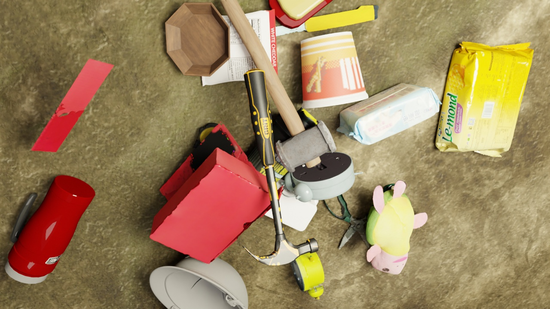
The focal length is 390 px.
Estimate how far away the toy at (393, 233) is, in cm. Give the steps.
Edge pixels: (403, 180), (382, 271)
Actual span across the view ≈ 20.2 cm
Apparent span = √((403 − 382)² + (271 − 180)²) = 93 px
Distance = focal length × actual span ÷ apparent span = 390 × 20.2 ÷ 93 = 84.7 cm
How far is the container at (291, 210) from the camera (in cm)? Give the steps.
Edge pixels: (268, 210), (306, 228)
Actual span across the view ≈ 8.8 cm
Apparent span = √((306 − 268)² + (228 − 210)²) = 42 px
Distance = focal length × actual span ÷ apparent span = 390 × 8.8 ÷ 42 = 81.7 cm
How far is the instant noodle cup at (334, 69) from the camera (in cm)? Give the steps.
Edge pixels: (334, 33), (334, 105)
Actual span across the view ≈ 13.5 cm
Apparent span = 105 − 33 = 72 px
Distance = focal length × actual span ÷ apparent span = 390 × 13.5 ÷ 72 = 73.1 cm
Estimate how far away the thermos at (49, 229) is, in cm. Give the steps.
Edge pixels: (73, 177), (17, 281)
Actual span across the view ≈ 22.4 cm
Apparent span = √((73 − 17)² + (281 − 177)²) = 118 px
Distance = focal length × actual span ÷ apparent span = 390 × 22.4 ÷ 118 = 74.0 cm
